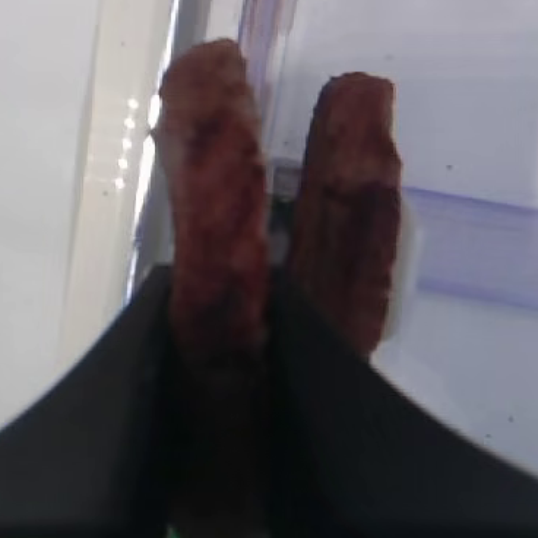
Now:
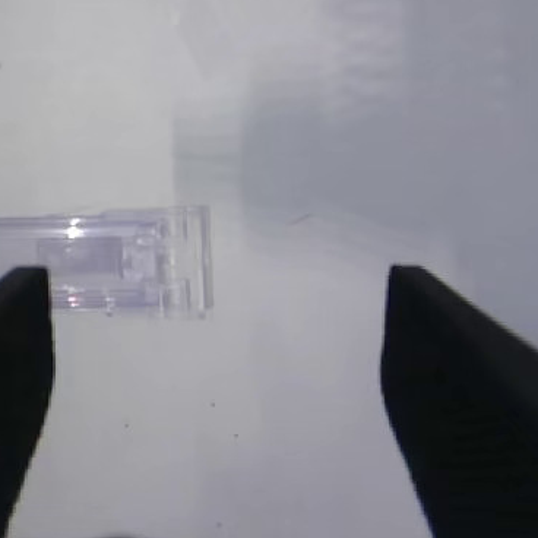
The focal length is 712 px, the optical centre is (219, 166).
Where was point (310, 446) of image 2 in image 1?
out of view
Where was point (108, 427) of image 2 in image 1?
out of view
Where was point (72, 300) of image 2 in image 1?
out of view
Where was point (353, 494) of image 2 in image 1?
out of view
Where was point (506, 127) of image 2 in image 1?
out of view
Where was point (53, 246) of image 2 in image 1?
out of view
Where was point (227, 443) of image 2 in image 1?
out of view
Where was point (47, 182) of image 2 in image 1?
out of view
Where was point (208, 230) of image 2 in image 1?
out of view
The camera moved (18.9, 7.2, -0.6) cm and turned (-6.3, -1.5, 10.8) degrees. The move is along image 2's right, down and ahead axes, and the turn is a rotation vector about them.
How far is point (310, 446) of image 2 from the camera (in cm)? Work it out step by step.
Same point in image 1: out of view, so can't triangulate
Depth by eye ≈ 26.8 cm
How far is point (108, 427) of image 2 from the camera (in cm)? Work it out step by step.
Same point in image 1: out of view, so can't triangulate
Depth by eye ≈ 26.9 cm
